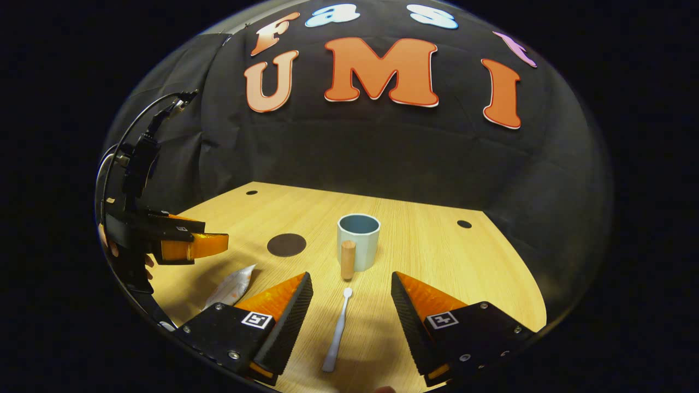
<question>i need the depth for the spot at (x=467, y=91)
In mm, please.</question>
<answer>Its depth is about 313 millimetres.</answer>
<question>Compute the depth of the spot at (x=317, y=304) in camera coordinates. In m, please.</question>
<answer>It's roughly 0.225 metres from the lens.</answer>
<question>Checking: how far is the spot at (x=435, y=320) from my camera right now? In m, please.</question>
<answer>About 0.061 metres from the camera.</answer>
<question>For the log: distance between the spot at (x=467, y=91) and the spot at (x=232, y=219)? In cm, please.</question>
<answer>About 82.7 centimetres, straight-line.</answer>
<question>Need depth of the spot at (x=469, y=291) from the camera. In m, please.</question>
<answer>That's 0.228 metres.</answer>
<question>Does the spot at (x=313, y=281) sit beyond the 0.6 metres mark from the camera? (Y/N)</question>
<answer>N</answer>
